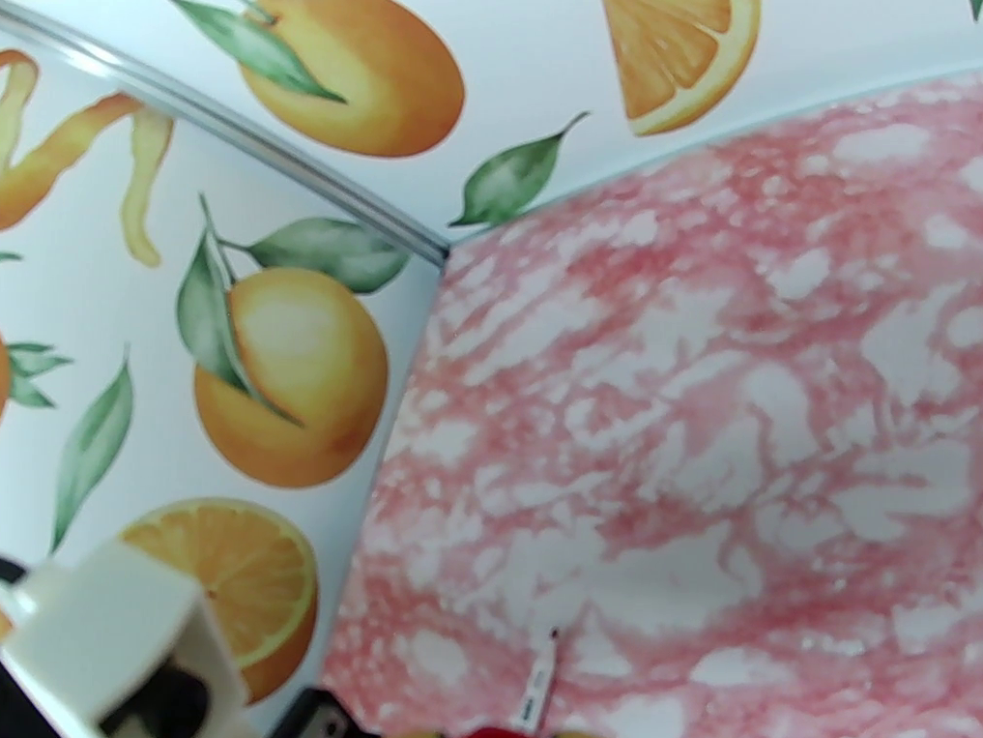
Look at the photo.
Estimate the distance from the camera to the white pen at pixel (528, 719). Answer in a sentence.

The white pen at pixel (528, 719) lies at roughly 0.431 m from the camera.

